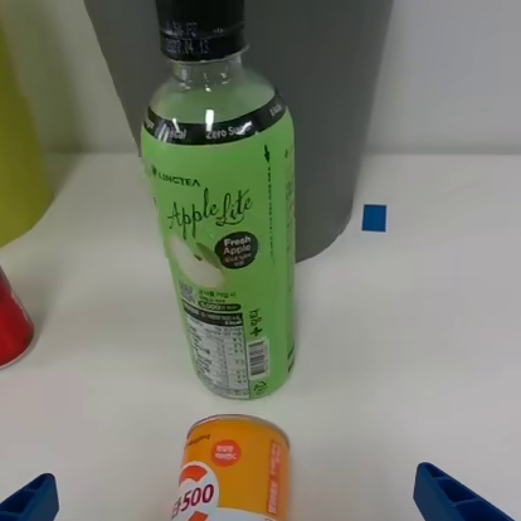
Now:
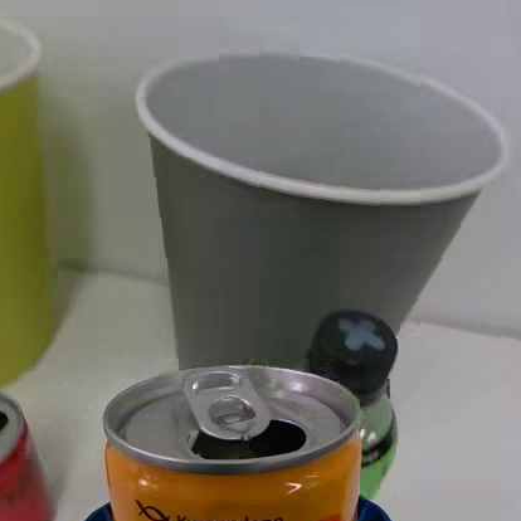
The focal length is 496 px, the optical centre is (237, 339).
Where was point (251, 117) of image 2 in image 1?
out of view
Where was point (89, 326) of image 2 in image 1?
[78, 195]
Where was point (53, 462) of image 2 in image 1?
[37, 301]
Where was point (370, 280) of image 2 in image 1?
[278, 8]
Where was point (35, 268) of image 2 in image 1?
[4, 122]
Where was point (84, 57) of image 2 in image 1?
out of view
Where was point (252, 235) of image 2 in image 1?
out of view
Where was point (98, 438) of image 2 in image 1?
[80, 279]
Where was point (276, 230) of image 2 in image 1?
out of view
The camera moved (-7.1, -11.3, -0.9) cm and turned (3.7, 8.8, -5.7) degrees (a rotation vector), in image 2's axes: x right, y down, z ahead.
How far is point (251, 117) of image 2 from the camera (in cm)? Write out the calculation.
In image 1: out of view, so can't triangulate
Depth ≈ 36.7 cm
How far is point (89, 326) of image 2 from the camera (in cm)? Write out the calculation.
In image 1: (78, 195)
Lens distortion: small
Corrected for the turn = (78, 195) rotated by (-3.7, -8.8, 5.7) degrees = (8, 202)
Parallax in y = 202 - 326 = -124 px
Pixels from centre = 202 - 339 = -137 px
Depth = (focal length * move down - pixels from centre * move ahead) / parallax = (496 * (-11.3) - (-137) * (-0.9)) / (-124) = (-5604.8 - 123.3) / (-124) = -5728.1 / (-124) = 46.2 cm
